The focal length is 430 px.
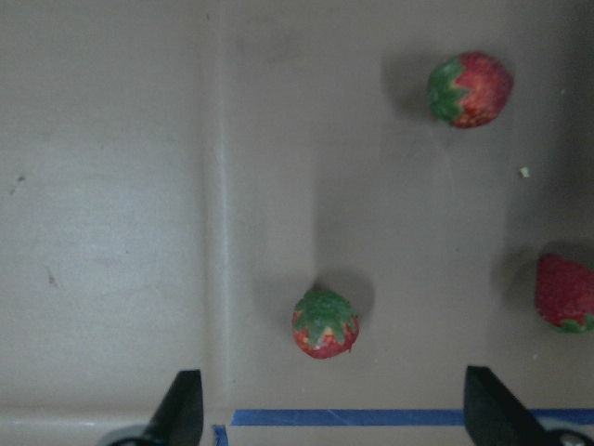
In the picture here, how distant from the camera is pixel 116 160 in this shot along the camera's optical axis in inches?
8.09

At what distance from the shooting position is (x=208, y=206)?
0.210 meters

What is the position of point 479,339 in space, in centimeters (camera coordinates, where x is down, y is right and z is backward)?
(6.1, 9.5, -22.6)

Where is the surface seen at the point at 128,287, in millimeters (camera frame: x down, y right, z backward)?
(33, -86, -219)

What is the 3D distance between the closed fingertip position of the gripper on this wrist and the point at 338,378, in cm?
7.5

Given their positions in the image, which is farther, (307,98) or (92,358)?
(92,358)

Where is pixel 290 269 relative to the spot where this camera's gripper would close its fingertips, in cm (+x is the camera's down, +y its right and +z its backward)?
(-3.4, -1.6, -5.7)

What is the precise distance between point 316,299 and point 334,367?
0.154 ft

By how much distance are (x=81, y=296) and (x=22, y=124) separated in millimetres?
88

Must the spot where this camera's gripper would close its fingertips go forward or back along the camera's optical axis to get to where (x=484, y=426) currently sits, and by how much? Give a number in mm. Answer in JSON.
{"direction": "back", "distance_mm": 31}

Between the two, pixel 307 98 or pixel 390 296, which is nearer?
pixel 307 98

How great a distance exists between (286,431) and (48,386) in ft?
0.426

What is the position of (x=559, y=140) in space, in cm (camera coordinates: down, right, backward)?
(-3.9, 12.4, -20.5)

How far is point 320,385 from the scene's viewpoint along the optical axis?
0.231m

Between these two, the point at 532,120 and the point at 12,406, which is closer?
the point at 532,120

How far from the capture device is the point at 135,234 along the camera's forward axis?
213mm

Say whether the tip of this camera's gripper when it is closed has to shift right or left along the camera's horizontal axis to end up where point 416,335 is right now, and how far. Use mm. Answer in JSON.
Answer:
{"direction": "right", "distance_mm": 49}

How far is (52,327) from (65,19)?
150 millimetres

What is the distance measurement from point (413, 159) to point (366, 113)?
0.103 feet

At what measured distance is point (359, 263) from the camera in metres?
0.217

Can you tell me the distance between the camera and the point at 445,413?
0.771 feet

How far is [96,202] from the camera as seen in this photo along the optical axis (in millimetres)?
210

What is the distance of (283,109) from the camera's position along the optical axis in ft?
0.660

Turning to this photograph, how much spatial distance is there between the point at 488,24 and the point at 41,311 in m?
0.258

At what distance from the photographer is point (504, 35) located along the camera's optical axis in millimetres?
196
